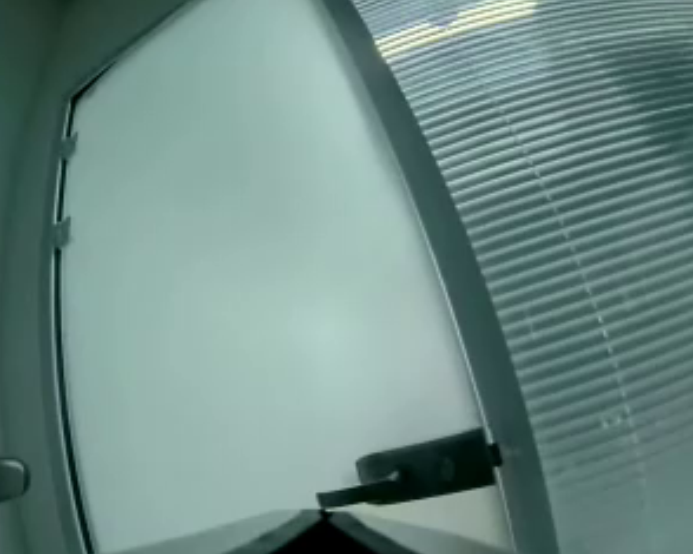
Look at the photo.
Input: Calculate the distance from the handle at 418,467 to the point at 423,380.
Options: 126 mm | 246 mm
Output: 126 mm
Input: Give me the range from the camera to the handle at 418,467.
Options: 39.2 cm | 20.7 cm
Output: 39.2 cm
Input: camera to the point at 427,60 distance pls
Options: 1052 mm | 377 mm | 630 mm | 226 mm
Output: 630 mm
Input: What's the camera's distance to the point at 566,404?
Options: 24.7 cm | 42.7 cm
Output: 42.7 cm
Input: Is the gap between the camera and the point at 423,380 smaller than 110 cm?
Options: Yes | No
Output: Yes
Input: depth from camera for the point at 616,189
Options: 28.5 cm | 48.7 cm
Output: 48.7 cm
